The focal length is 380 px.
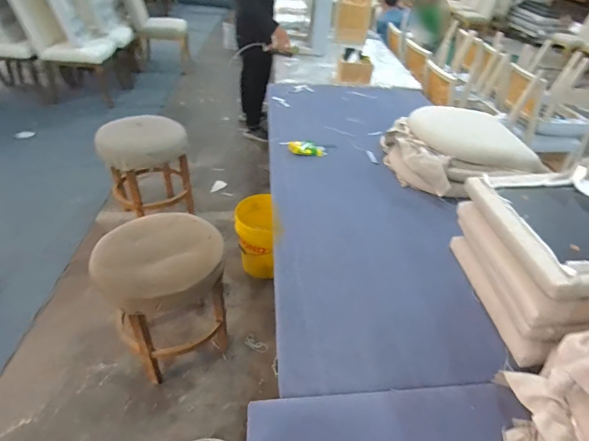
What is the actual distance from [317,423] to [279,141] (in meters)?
1.255

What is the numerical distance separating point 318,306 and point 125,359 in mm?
1090

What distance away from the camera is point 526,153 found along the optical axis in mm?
1497

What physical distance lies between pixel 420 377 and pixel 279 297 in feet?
1.349

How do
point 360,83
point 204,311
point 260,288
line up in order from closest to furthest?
point 204,311
point 260,288
point 360,83

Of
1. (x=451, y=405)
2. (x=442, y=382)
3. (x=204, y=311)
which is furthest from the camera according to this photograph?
(x=204, y=311)

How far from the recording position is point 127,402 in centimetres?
155.8

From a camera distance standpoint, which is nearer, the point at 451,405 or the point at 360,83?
the point at 451,405

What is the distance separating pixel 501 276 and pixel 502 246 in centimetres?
8.3

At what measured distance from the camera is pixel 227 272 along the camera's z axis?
6.856ft

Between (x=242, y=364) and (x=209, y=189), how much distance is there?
1357 mm

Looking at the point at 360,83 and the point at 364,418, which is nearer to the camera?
the point at 364,418

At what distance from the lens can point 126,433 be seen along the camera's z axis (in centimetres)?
148.8

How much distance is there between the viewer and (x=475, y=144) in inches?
60.15

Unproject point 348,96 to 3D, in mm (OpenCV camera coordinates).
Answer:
(302, -687, 2077)

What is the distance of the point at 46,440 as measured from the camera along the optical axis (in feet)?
4.789

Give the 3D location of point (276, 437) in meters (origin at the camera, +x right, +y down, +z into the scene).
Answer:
(-0.034, 0.422, 0.739)

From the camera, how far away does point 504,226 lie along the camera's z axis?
3.164ft

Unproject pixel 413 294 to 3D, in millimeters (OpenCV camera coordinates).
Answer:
(328, 204, 1018)

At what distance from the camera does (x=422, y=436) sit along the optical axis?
750 mm

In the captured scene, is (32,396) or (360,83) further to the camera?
(360,83)

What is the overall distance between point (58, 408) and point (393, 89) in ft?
8.255

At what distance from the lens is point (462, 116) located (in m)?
1.584
